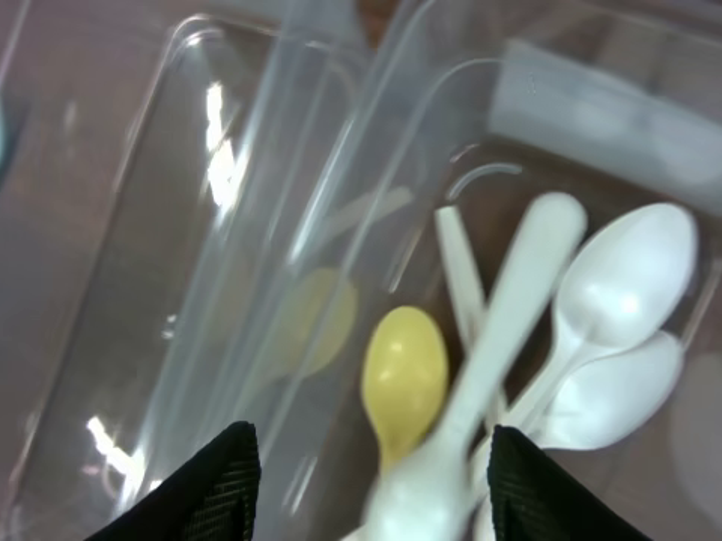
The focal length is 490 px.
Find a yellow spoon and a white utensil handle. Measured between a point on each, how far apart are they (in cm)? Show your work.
Yellow spoon: pixel (405, 361), depth ≈ 19.1 cm
White utensil handle: pixel (549, 233), depth ≈ 19.0 cm
Offset in the image plane ≈ 7.5 cm
Depth offset = 19.1 - 19.0 = 0.1 cm
Straight-line distance = √(offset in the image plane² + depth offset²) = √(7.5² + 0.1²) = 7.5 cm
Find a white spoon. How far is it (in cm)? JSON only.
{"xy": [418, 508], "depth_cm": 18.5}
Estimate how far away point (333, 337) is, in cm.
21.4
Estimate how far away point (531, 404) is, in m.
0.18
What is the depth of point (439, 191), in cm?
20.8
